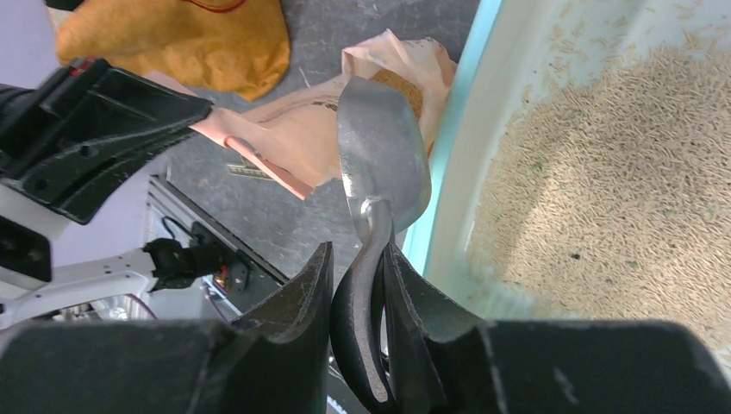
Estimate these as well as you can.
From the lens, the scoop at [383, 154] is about 17 centimetres away.
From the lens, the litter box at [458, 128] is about 28 centimetres away.
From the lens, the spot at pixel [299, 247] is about 62 centimetres away.
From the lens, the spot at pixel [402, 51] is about 26 centimetres away.
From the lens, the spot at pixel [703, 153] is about 30 centimetres away.
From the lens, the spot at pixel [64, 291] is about 52 centimetres away.
